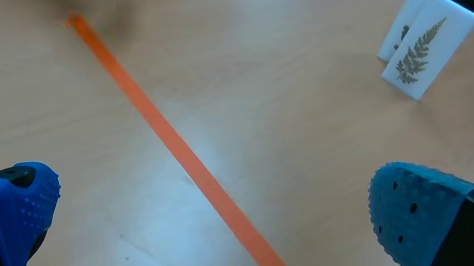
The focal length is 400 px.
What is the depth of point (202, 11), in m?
0.547
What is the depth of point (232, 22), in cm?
53.5
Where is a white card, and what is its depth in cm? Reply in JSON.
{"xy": [443, 24], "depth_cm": 43.1}
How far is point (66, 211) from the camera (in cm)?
34.1
